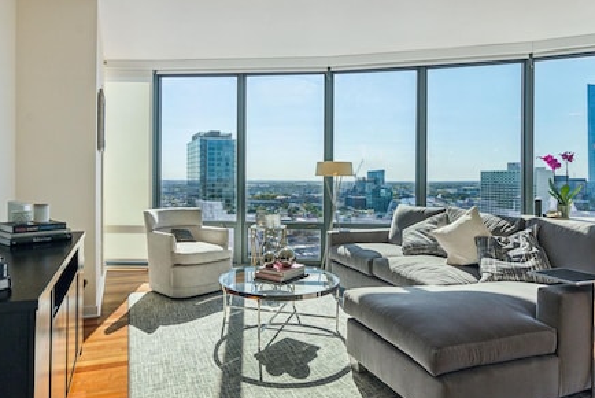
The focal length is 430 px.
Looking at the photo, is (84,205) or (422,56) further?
(422,56)

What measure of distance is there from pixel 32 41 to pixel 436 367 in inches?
142

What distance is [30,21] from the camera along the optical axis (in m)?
3.25

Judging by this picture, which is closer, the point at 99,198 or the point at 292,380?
the point at 292,380

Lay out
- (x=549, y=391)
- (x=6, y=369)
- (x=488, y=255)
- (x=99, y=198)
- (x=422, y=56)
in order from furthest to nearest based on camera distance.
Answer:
(x=422, y=56)
(x=99, y=198)
(x=488, y=255)
(x=549, y=391)
(x=6, y=369)

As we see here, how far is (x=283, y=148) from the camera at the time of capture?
5.57 meters

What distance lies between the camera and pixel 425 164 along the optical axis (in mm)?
5315

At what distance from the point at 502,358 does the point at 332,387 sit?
92cm

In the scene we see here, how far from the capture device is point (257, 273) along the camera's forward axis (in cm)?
313

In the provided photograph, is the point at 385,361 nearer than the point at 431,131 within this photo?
Yes

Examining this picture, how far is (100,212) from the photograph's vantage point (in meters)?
4.18

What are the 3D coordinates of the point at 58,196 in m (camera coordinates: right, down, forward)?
(-1.95, -0.02, 3.41)

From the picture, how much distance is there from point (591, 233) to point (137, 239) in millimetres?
4773

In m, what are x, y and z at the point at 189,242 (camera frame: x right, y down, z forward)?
(-1.15, 0.45, 4.50)

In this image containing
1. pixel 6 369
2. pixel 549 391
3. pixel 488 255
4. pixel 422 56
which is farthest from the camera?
pixel 422 56

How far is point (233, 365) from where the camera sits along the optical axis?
2.73 meters

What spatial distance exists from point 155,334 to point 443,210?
9.41 ft

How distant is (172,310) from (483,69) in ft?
14.3

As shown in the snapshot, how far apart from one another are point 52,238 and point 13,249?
26cm

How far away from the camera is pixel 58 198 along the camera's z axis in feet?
11.2

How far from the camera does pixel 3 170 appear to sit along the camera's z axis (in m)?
2.99

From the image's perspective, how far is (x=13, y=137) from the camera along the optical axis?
10.5 feet

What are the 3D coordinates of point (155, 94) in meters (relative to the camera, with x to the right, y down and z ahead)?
(-1.85, -1.37, 5.43)
